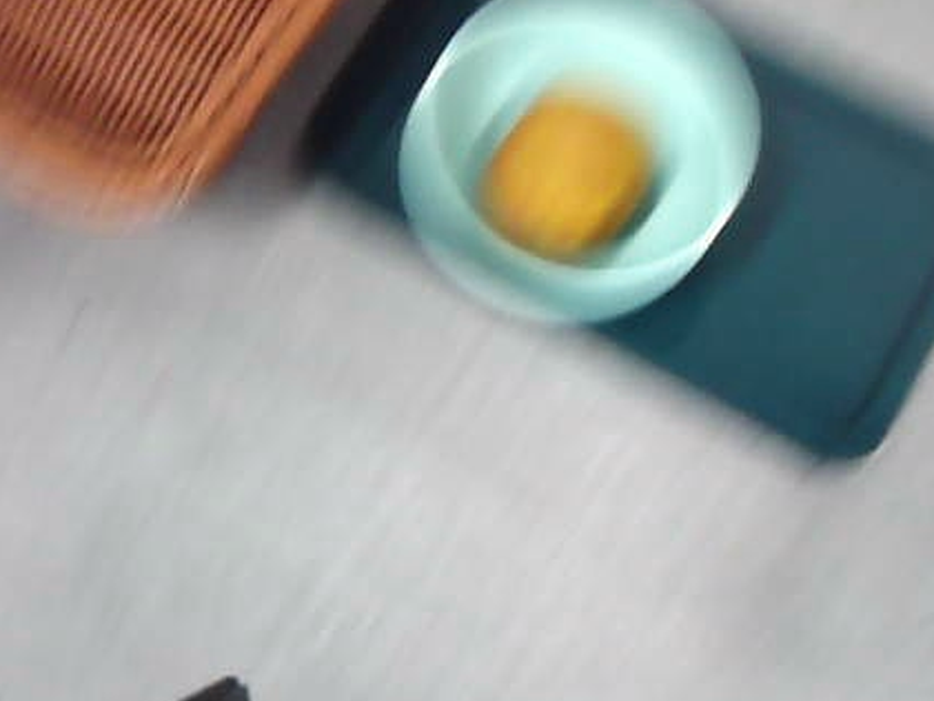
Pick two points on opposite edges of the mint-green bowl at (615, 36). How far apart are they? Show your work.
Physical size ≈ 12.0 cm
Edges: (441, 54), (714, 236)
Size in pixels = √((714 − 441)² + (236 − 54)²) = 328 px
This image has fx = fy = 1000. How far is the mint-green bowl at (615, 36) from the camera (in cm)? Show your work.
Distance from the camera = focal length × physical size ÷ size in pixels = 1000 × 12.0 ÷ 328 = 36.6 cm
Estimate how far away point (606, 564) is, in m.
0.395
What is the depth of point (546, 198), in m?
0.376
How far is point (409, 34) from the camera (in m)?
0.432
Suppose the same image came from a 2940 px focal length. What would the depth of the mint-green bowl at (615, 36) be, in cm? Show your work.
Distance from the camera = focal length × physical size ÷ size in pixels = 2940 × 12.0 ÷ 328 = 107.6 cm
